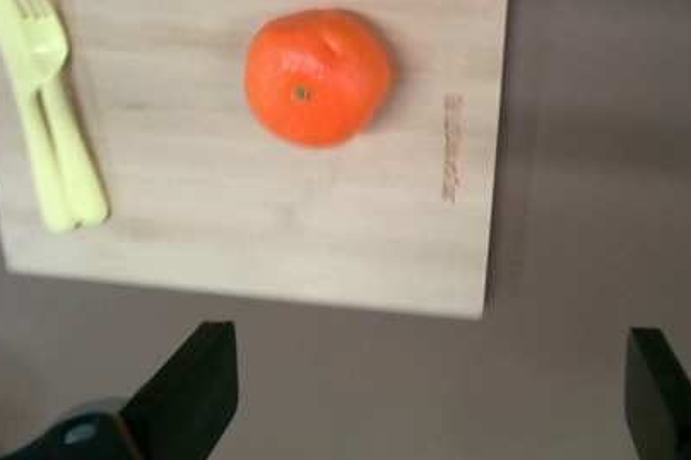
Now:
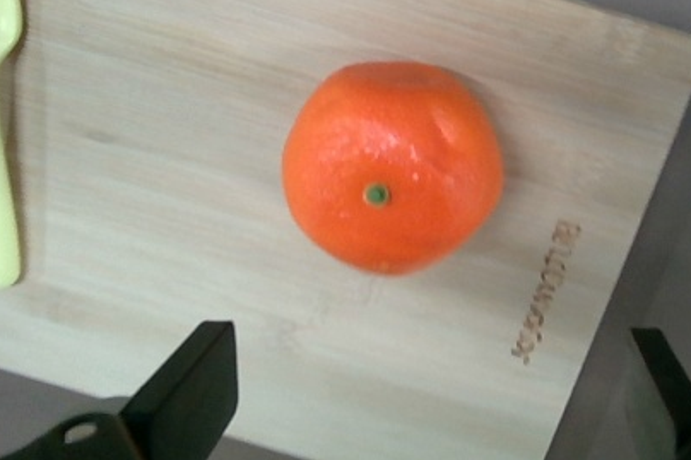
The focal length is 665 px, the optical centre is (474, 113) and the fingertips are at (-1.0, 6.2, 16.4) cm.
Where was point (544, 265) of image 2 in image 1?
[445, 130]
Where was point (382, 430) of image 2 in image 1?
[370, 271]
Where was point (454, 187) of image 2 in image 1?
[346, 78]
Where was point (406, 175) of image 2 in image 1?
[314, 77]
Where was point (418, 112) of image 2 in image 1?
[312, 36]
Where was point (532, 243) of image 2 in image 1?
[433, 116]
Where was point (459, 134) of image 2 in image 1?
[341, 45]
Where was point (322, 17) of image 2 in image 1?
out of view
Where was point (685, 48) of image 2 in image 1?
out of view
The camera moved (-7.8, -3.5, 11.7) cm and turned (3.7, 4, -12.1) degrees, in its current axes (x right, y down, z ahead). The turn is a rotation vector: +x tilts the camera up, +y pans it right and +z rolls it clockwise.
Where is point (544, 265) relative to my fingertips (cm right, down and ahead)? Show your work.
In image 1: (445, 130)
Lens distortion: small
With the camera's turn undone = (445, 130) rotated by (-3.7, -4, 12.1) degrees = (391, 162)
Parallax in x = 391 - 544 = -153 px
Pixels from centre = 391 - 474 = -83 px
Depth = (focal length * move right - pixels from centre * move ahead) / parallax = (665 * (-7.8) - (-83) * 11.7) / (-153) = (-5187 - (-971.1)) / (-153) = -4215.9 / (-153) = 27.6 cm
Right of the camera = (x - centre x) * depth / focal length = (544 - 474) * 27.6 / 665 = 2.9 cm
Down from the camera = (y - centre y) * depth / focal length = (265 - 113) * 27.6 / 665 = 6.3 cm
Offset = (right, down, depth) - fingertips = (2.9, 6.3, 27.6) - (-1.0, 6.2, 16.4) = (3.9, 0.1, 11.2) cm
Between the fingers? no
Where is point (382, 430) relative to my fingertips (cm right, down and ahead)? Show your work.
In image 1: (370, 271)
Lens distortion: small
With the camera's turn undone = (370, 271) rotated by (-3.7, -4, 12.1) degrees = (283, 288)
Parallax in y = 288 - 430 = -142 px
Pixels from centre = 288 - 113 = 175 px
Depth = (focal length * move down - pixels from centre * move ahead) / parallax = (665 * (-3.5) - 175 * 11.7) / (-142) = (-2327.5 - 2047.5) / (-142) = -4375 / (-142) = 30.8 cm
Right of the camera = (x - centre x) * depth / focal length = (382 - 474) * 30.8 / 665 = -4.3 cm
Down from the camera = (y - centre y) * depth / focal length = (430 - 113) * 30.8 / 665 = 14.7 cm
Offset = (right, down, depth) - fingertips = (-4.3, 14.7, 30.8) - (-1.0, 6.2, 16.4) = (-3.3, 8.5, 14.4) cm
Between the fingers? no
